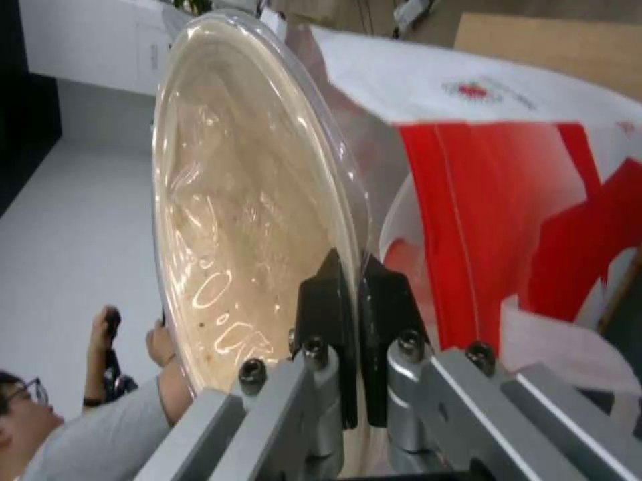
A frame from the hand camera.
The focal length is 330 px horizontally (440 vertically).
**which one is more distant the surface at (249, 296) or the surface at (552, 28)**
I think the surface at (552, 28).

**Which sits further from the lens, the surface at (206, 304) or the surface at (533, 33)?**
The more distant is the surface at (533, 33).

**For this image, determine the depth of the surface at (564, 43).**
Roughly 35.9 centimeters from the viewpoint.

**Estimate how far the surface at (249, 296) lies from the surface at (552, 28) in the physical scene.**
They're about 41.0 centimeters apart.

**What's farther from the viewpoint: the surface at (505, 53) or the surface at (233, 327)?**
Looks like the surface at (505, 53).

